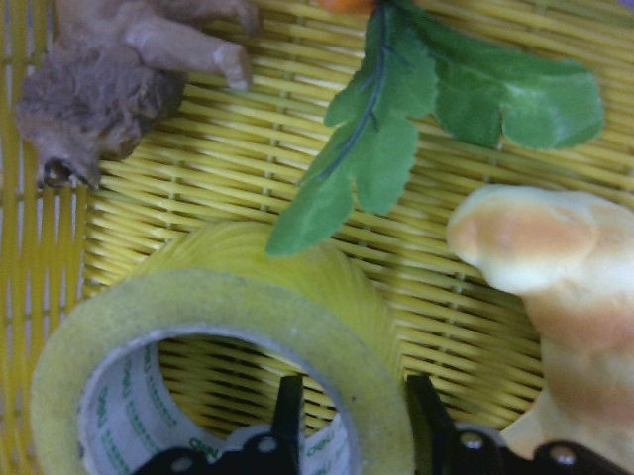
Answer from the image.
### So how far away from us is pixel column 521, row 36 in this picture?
Somewhere near 12.9 centimeters.

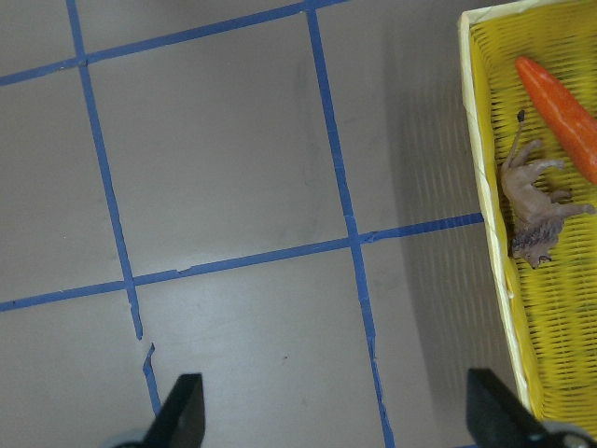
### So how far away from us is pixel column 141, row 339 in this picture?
Somewhere near 46.8 centimeters.

